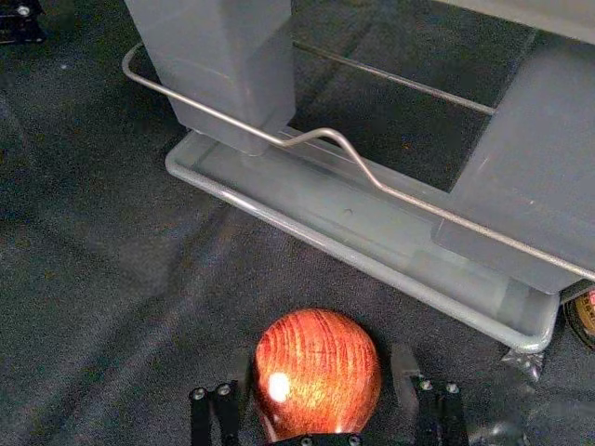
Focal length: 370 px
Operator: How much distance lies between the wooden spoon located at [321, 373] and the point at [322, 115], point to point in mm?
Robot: 185 millimeters
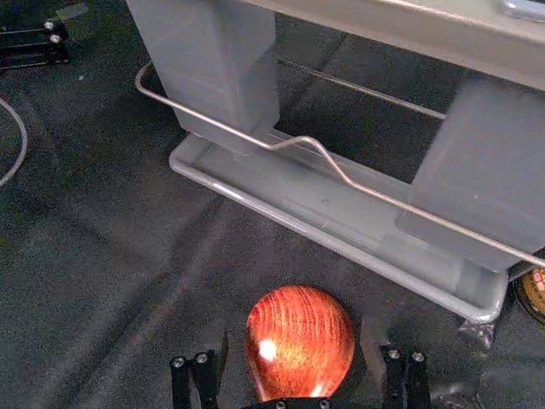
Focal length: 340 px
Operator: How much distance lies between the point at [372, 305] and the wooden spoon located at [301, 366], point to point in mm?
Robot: 65 millimeters
